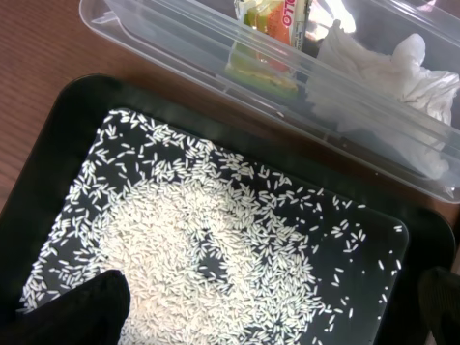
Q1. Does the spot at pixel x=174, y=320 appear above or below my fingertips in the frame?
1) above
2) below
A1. 2) below

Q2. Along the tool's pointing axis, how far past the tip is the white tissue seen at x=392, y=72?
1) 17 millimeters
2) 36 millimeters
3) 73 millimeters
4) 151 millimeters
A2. 4) 151 millimeters

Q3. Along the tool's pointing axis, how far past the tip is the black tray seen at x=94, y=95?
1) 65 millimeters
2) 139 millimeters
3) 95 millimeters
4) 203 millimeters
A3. 2) 139 millimeters

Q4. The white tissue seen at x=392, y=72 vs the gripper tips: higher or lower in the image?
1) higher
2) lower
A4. 1) higher

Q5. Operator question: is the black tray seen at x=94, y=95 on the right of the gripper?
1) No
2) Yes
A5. 1) No

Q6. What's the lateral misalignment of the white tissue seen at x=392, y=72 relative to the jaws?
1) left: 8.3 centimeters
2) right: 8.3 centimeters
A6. 2) right: 8.3 centimeters

